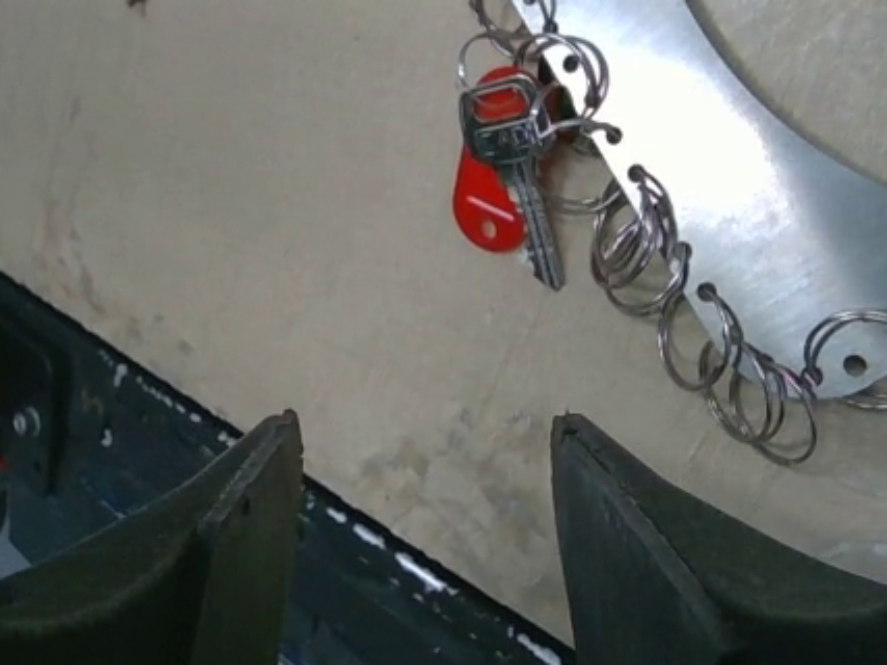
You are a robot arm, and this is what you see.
Prompt: left or right to line up w/ the plain silvery key at (503, 134)? Tell me briefly.
Response: Right, that's it.

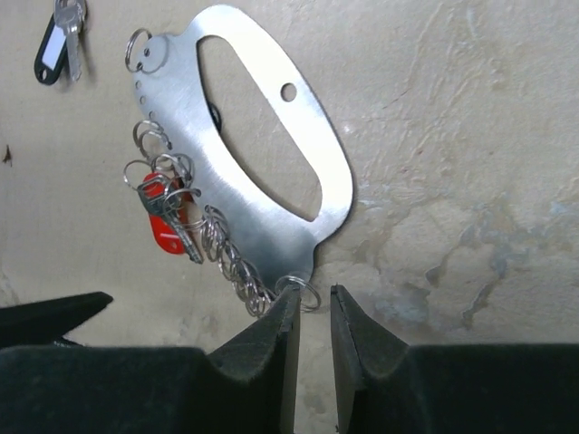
Prompt: left or right to line up w/ the plain silvery key at (66, 17)? Tell me briefly.
Response: Left, that's it.

